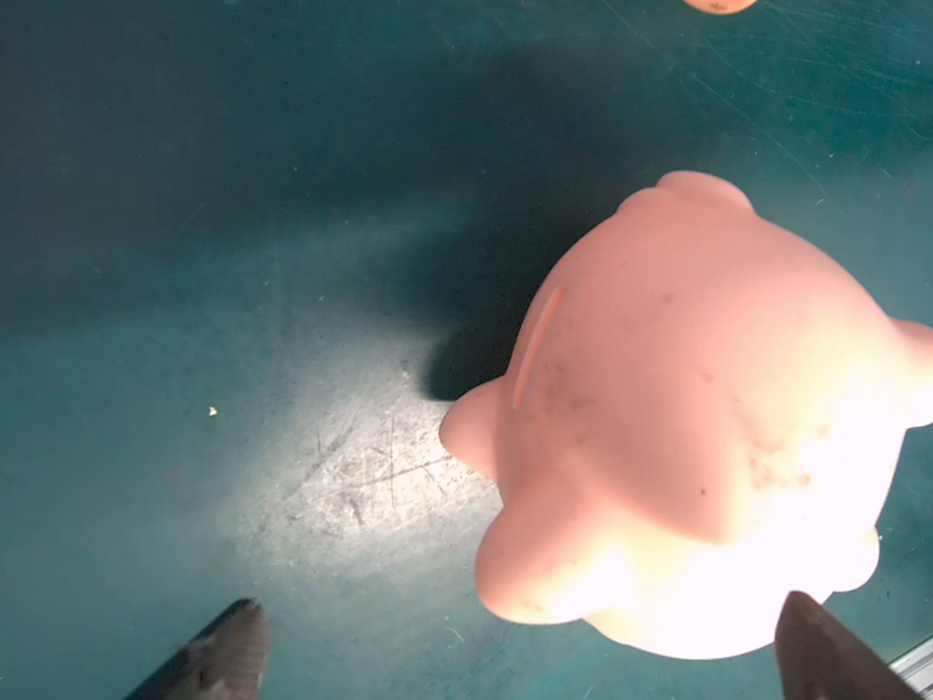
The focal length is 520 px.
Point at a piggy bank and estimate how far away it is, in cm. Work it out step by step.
Pixel: (683, 435)
Opposite edges: (566, 621), (830, 258)
Size in pixels = √((830 - 566)² + (621 - 258)²) = 449 px
True size ≈ 9.2 cm
Depth = focal length · true size / size in pixels = 520 · 9.2 / 449 = 10.7 cm
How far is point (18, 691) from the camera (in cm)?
15.6
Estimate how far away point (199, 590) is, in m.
0.168
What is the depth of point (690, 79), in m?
0.187
